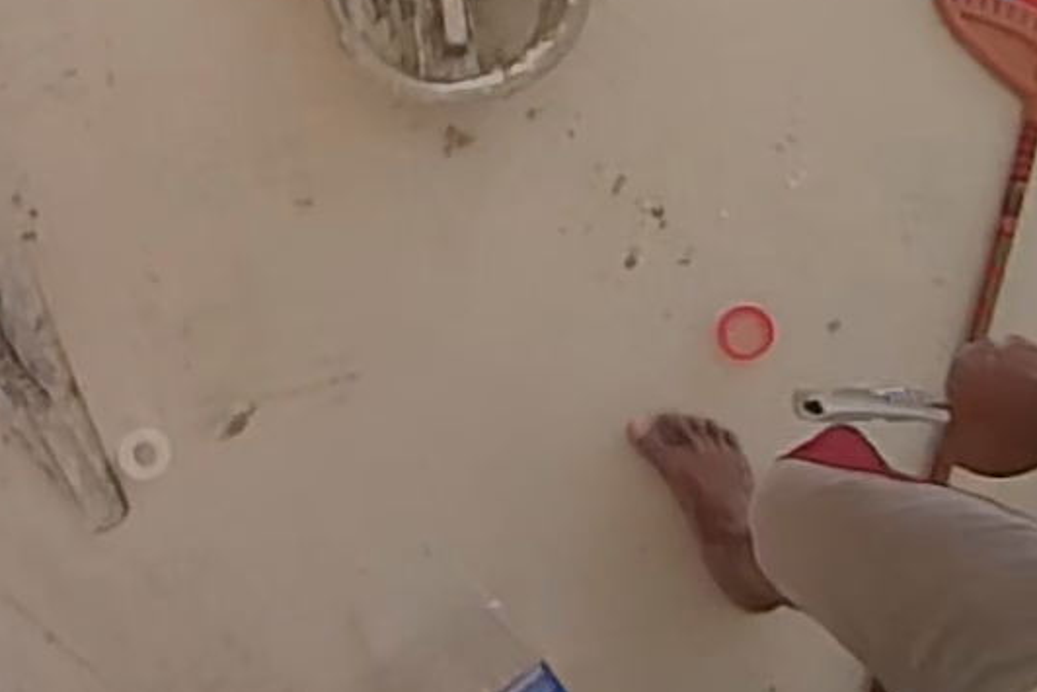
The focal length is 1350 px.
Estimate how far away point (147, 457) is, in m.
1.399
